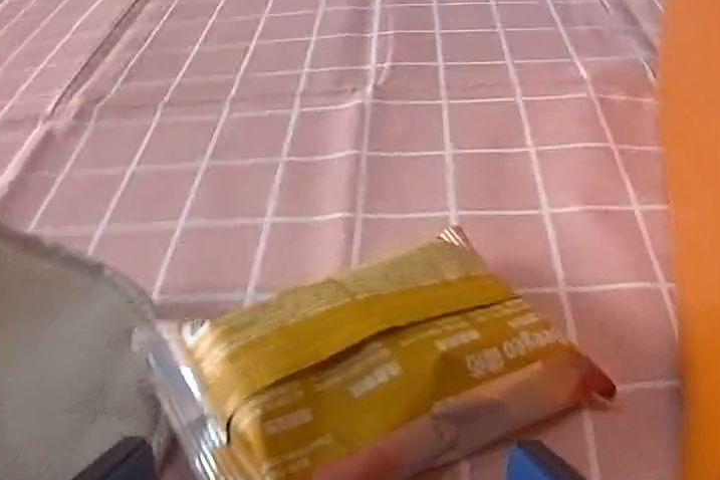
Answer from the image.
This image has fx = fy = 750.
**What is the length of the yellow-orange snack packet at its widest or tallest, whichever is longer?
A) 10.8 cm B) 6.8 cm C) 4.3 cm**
A) 10.8 cm

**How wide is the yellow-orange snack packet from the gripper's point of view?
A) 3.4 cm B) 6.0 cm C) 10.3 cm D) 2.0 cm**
B) 6.0 cm

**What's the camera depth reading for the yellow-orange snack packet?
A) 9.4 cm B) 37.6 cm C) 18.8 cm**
C) 18.8 cm

